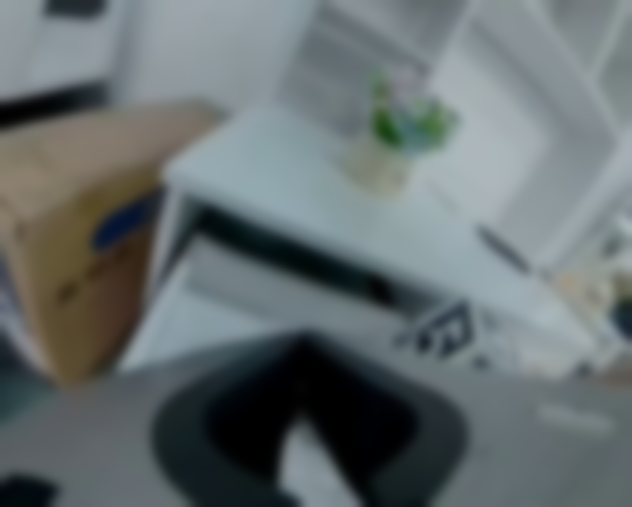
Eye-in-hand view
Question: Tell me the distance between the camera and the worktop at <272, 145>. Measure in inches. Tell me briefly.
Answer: Maybe 12.9 inches.

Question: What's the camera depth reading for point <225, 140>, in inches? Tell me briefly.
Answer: Somewhere near 10.4 inches.

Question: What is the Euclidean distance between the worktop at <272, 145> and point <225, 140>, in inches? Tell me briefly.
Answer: Roughly 3.1 inches in a straight line.

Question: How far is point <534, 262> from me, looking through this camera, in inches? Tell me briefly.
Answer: Around 30.1 inches.

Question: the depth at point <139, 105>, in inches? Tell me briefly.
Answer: 14.9 inches.

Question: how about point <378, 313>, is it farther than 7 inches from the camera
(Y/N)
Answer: Y

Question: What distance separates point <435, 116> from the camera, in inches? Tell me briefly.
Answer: That's 12.5 inches.

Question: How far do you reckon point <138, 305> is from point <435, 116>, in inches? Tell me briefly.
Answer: 26.6 inches or so.

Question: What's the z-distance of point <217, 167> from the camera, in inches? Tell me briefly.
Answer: Around 8.2 inches.

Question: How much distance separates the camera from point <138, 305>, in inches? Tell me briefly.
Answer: The depth is 20.2 inches.

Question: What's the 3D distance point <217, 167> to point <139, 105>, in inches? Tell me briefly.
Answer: It's about 14.2 inches.

